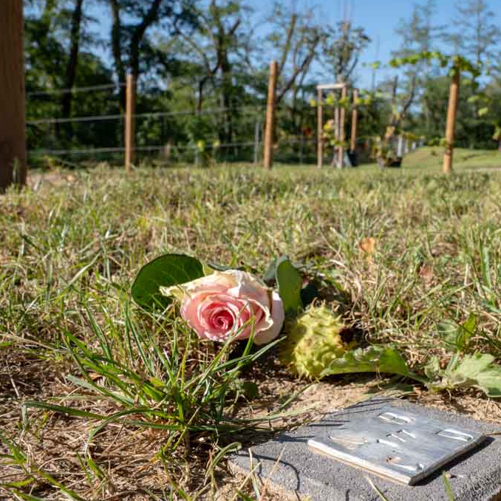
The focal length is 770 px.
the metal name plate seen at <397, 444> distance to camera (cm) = 46.4
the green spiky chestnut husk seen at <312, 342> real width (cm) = 5.6
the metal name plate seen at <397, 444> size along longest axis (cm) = 10.4
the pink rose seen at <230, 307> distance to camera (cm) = 53.5
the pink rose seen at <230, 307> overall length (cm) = 8.8
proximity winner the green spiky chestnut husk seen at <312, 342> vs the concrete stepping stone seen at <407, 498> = concrete stepping stone
